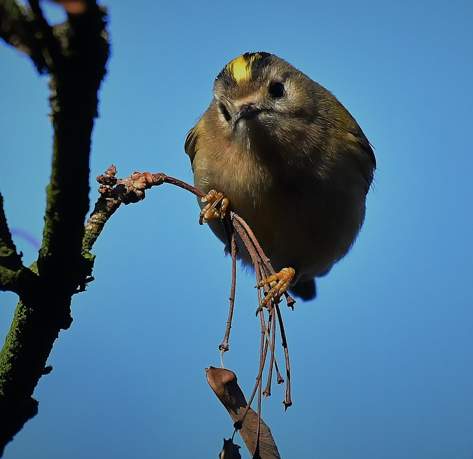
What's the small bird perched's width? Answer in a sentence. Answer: Side to side, the width of the small bird perched is about 0.042 metres.
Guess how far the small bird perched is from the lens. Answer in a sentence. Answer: The photo places the small bird perched at a depth of 0.188 metres.
